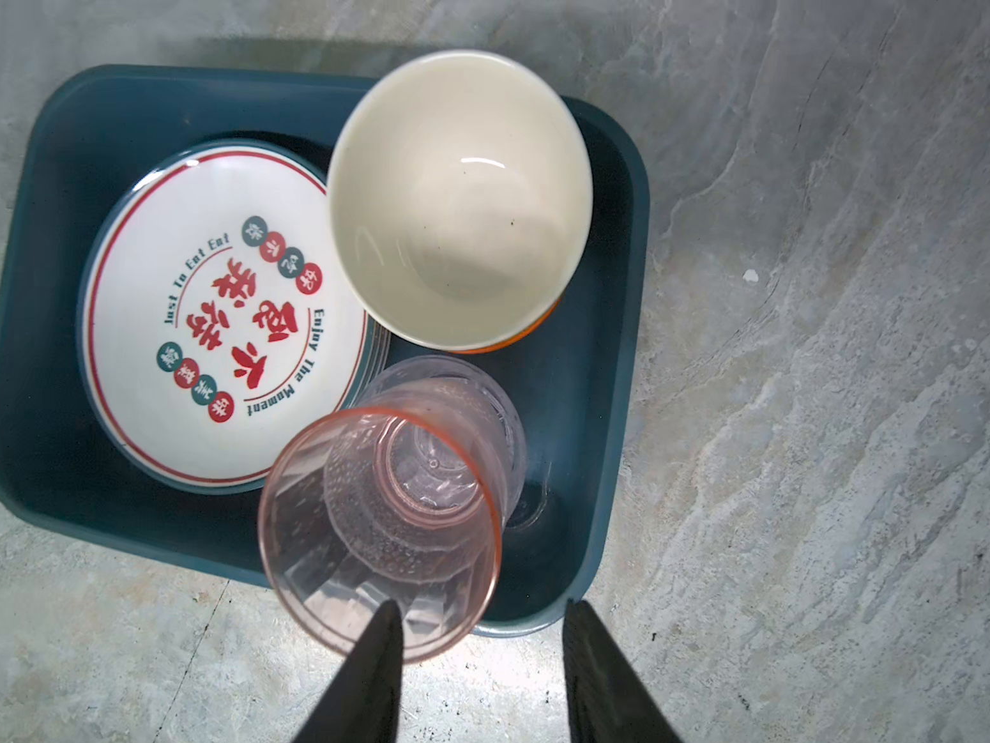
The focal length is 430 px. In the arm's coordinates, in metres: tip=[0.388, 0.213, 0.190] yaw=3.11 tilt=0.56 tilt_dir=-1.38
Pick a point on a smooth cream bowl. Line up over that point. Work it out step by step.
Smooth cream bowl: at (461, 168)
Where the gripper would land: (515, 484)
Gap right in the image ≈ -0.022 m
Gap up in the image ≈ 0.159 m
Image right, in the arm's axes = (cos(yaw), sin(yaw)) = (cos(3.11), sin(3.11)) = (-1.000, 0.032)
Image up, in the arm's axes = (-sin(yaw), cos(yaw)) = (-0.032, -1.000)
Move = gap right × image right + gap up × image up = -0.022 × (-1.000, 0.032) + 0.159 × (-0.032, -1.000) = (0.017, -0.160) m
New position = tip + move = (0.388, 0.213) + (0.017, -0.160) = (0.405, 0.053) m
Distance to move = √(0.017² + (-0.160)²) = 0.161 m
Lined up to begin with (within 0.02 m)? 0.161 ≥ 0.02, so no
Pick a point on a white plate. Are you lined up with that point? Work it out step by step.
White plate: at (223, 315)
Where the gripper would land: (515, 484)
Gap right in the image ≈ -0.184 m
Gap up in the image ≈ 0.102 m
Image right, in the arm's axes = (cos(yaw), sin(yaw)) = (cos(3.11), sin(3.11)) = (-1.000, 0.032)
Image up, in the arm's axes = (-sin(yaw), cos(yaw)) = (-0.032, -1.000)
Move = gap right × image right + gap up × image up = -0.184 × (-1.000, 0.032) + 0.102 × (-0.032, -1.000) = (0.181, -0.108) m
New position = tip + move = (0.388, 0.213) + (0.181, -0.108) = (0.569, 0.105) m
Distance to move = √(0.181² + (-0.108)²) = 0.211 m
Lined up (within 0.02 m)? 0.211 ≥ 0.02, so no
